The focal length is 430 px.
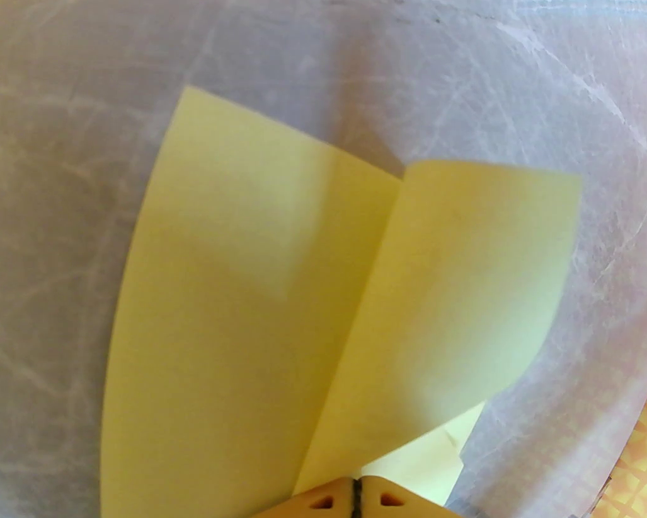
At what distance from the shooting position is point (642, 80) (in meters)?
0.13

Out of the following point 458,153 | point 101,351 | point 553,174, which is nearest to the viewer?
point 101,351

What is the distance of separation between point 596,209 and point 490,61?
8.0cm

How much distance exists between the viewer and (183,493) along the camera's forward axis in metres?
0.07

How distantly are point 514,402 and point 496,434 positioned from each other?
13 mm

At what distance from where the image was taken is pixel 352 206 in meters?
0.07

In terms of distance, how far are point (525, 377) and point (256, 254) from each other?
0.11 m

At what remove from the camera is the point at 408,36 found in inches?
2.52

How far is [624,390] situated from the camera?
0.25 meters

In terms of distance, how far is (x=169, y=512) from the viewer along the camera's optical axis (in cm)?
6.5

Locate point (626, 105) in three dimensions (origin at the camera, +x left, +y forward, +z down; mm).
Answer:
(-115, 121, -61)

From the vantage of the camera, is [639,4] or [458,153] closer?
[458,153]

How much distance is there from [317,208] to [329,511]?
0.183 feet

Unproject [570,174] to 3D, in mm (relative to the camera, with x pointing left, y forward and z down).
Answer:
(-71, 105, -25)

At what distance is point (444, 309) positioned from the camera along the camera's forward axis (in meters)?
0.09

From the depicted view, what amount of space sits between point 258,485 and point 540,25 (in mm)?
123

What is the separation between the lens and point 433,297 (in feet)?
0.28

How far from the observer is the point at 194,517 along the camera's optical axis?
0.223 ft

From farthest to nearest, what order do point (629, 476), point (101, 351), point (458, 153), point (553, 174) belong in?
point (629, 476) → point (553, 174) → point (458, 153) → point (101, 351)

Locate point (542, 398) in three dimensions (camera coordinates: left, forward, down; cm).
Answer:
(-8.4, 14.1, 5.3)

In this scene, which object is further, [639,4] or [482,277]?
[639,4]

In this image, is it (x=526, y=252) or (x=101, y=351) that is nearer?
(x=101, y=351)

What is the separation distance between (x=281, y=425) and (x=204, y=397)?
1.7 cm
